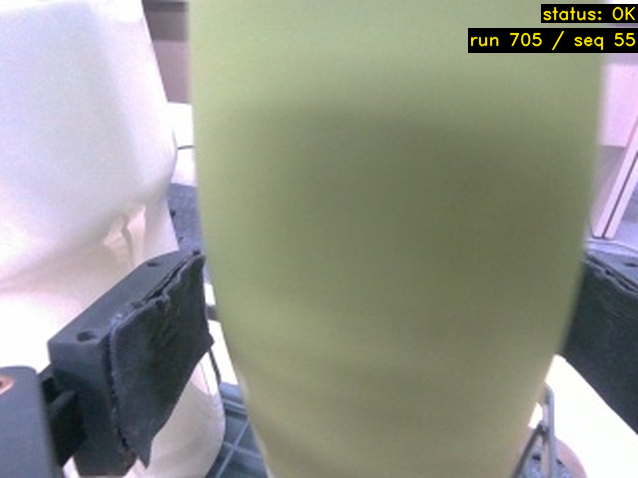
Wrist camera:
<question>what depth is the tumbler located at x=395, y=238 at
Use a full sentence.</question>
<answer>The tumbler located at x=395, y=238 is at a depth of 68mm.</answer>
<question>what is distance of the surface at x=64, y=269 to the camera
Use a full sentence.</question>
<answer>The image puts the surface at x=64, y=269 at a depth of 113mm.</answer>
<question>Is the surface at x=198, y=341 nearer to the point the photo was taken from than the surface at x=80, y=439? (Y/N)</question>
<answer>N</answer>
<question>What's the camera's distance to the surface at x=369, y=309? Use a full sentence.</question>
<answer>The distance from the camera to the surface at x=369, y=309 is 74mm.</answer>
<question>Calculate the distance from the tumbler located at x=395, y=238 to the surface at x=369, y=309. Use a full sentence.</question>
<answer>The actual distance between the tumbler located at x=395, y=238 and the surface at x=369, y=309 is close to 14mm.</answer>
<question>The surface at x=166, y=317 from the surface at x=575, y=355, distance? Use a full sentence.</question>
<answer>The distance of the surface at x=166, y=317 from the surface at x=575, y=355 is about 82mm.</answer>
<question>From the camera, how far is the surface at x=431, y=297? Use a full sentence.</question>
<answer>The scene depth at the surface at x=431, y=297 is 72mm.</answer>
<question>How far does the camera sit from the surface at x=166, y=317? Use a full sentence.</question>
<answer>The camera is separated from the surface at x=166, y=317 by 80mm.</answer>
